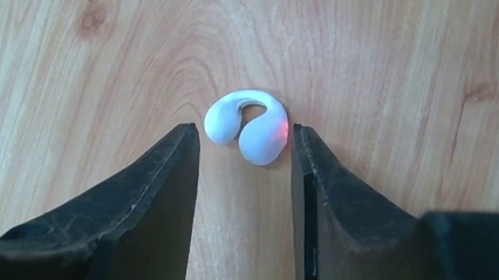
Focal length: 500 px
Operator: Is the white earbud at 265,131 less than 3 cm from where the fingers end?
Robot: yes
